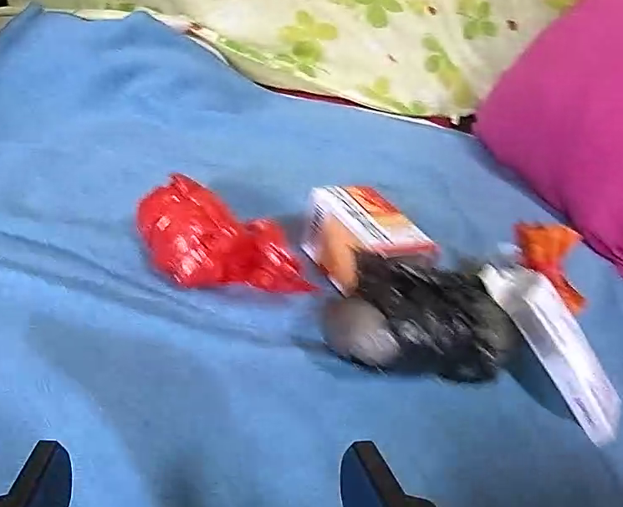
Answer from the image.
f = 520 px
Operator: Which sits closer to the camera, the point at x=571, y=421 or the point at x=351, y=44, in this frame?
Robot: The point at x=571, y=421.
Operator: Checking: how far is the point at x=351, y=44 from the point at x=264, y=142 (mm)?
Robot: Approximately 419 mm.
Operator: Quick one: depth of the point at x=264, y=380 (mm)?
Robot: Approximately 251 mm.
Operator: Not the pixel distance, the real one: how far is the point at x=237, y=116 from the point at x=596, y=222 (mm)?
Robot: Approximately 417 mm.
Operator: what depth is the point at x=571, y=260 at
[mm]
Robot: Approximately 465 mm.
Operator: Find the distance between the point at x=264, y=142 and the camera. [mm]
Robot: Approximately 507 mm.
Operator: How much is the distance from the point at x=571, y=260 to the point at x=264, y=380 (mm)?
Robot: Approximately 361 mm.
